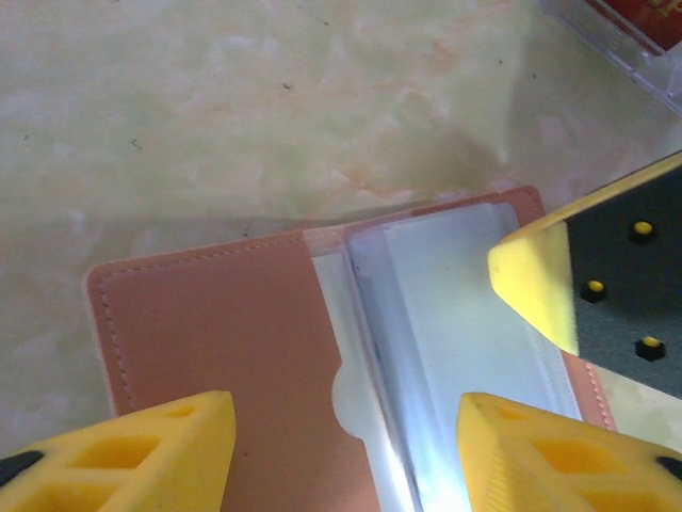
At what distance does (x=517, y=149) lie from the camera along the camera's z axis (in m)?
0.169

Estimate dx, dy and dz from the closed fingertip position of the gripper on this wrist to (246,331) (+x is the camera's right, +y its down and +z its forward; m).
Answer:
(-0.030, -0.007, 0.033)

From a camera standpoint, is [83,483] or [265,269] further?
[265,269]

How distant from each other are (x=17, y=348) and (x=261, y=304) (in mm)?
67

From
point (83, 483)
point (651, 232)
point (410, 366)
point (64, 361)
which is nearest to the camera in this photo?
point (83, 483)

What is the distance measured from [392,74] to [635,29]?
0.398 ft

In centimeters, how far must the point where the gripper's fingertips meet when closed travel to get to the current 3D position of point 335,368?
4.0

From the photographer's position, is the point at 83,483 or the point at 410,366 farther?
the point at 410,366

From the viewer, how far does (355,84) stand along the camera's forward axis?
0.152m

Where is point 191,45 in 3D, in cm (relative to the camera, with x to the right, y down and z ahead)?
(-5.0, -6.9, 13.7)

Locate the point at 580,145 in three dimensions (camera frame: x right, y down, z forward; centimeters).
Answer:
(10.3, -4.7, 17.8)

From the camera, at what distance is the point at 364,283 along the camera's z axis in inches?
5.61

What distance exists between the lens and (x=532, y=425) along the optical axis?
0.074 m

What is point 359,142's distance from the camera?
150 mm

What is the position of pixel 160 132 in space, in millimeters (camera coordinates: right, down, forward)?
(-57, -39, 131)

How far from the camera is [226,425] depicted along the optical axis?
88 mm

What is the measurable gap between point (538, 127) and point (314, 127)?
0.314 feet

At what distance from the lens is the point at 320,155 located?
14.5cm

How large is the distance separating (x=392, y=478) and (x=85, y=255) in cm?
11.8

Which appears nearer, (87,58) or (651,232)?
(651,232)

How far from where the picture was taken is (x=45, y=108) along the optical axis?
0.123m

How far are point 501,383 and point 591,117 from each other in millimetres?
124

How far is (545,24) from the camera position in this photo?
182 millimetres

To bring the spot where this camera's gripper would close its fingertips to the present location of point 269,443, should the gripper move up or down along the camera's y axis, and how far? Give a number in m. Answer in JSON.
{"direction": "down", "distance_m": 0.027}

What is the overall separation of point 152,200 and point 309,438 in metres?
0.088

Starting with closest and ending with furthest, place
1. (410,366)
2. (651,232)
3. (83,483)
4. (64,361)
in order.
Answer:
(83,483)
(651,232)
(64,361)
(410,366)

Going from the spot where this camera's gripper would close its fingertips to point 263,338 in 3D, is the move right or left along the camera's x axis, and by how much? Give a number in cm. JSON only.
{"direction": "left", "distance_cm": 2.5}
